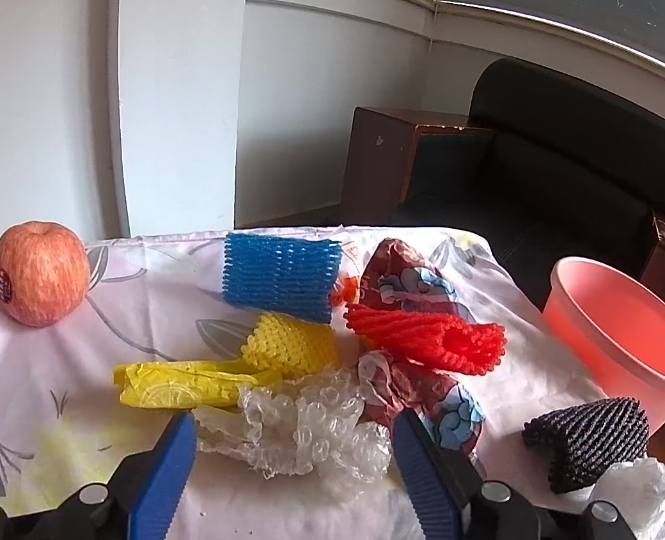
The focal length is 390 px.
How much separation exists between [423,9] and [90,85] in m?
1.241

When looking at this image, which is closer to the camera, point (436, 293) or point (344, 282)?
point (436, 293)

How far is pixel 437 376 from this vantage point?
20.3 cm

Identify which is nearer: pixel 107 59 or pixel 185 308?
pixel 185 308

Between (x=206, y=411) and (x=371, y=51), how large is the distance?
141.5cm

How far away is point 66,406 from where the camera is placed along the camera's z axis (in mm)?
189

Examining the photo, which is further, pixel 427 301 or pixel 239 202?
pixel 239 202

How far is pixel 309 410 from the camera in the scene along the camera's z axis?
17.3cm

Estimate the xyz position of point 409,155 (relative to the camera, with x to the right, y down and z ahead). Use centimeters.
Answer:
(17.2, -25.4, 83.7)

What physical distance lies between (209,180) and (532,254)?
0.733 metres

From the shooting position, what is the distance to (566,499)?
0.184 m

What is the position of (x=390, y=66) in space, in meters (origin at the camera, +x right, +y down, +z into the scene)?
(0.235, -0.788, 1.372)

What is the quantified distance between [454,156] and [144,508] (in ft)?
3.432

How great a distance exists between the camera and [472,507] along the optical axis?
7.0cm

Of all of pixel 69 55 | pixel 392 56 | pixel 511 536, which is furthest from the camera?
pixel 392 56

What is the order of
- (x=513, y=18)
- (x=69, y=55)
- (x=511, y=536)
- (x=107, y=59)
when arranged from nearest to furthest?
(x=511, y=536) → (x=69, y=55) → (x=107, y=59) → (x=513, y=18)

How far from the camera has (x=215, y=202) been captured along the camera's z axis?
896 mm

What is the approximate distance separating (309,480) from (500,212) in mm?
922

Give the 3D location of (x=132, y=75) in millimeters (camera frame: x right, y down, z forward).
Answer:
(-364, -383, 614)

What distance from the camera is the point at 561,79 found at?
100.9 cm

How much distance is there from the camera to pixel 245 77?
3.353 feet

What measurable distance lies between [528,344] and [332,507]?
0.722ft

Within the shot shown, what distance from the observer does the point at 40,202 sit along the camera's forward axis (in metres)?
0.680
